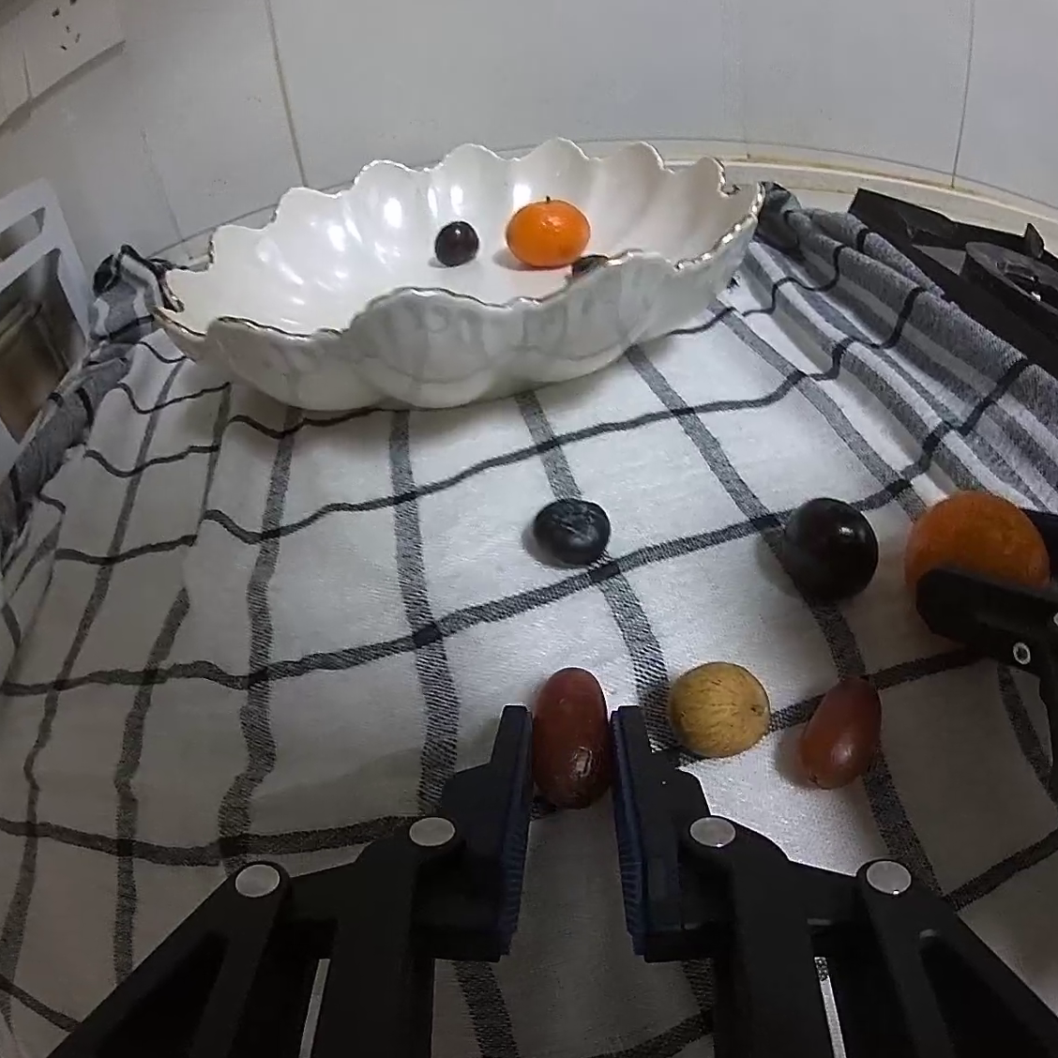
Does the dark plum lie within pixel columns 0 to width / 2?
no

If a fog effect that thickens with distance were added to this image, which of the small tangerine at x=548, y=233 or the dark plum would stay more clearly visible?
the dark plum

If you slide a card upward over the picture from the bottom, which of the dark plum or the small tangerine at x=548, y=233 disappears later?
the small tangerine

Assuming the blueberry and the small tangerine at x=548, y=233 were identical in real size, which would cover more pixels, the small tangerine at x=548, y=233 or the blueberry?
the blueberry

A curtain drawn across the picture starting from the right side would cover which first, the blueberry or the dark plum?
the dark plum

